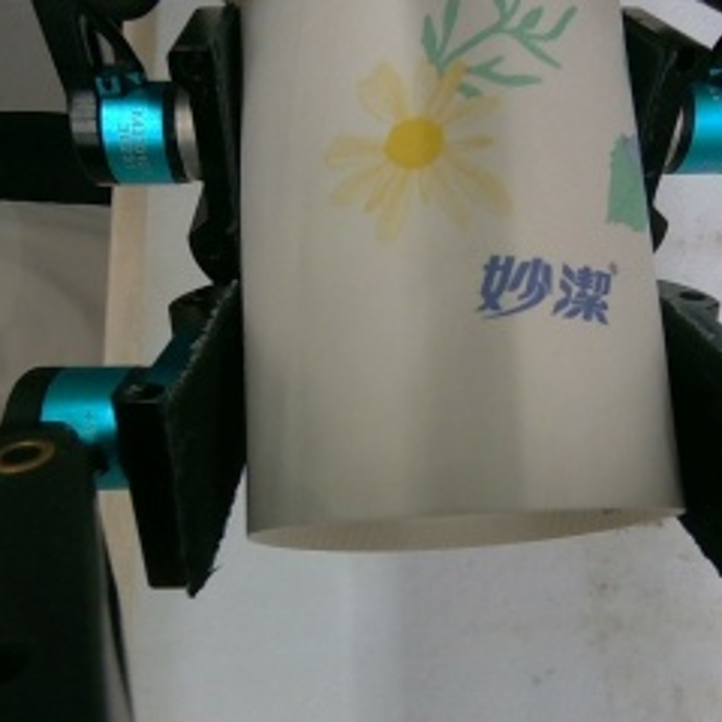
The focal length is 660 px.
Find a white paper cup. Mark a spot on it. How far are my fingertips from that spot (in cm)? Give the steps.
Where the fingertips would meet: at (436, 398), depth ≈ 11.2 cm
White paper cup: at (461, 416), depth ≈ 5.8 cm
Ahead = object depth − fingertip depth = 5.8 − 11.2 = -5.4 cm
Right of the fingertips ≈ -0.2 cm
Down from the fingertips ≈ -0.1 cm
Straight-line distance = √(ahead² + right² + down²) = √((-5.4)² + (-0.2)² + (-0.1)²) = 5.4 cm
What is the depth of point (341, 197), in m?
0.065
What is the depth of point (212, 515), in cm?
7.9
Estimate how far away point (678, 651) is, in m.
0.198
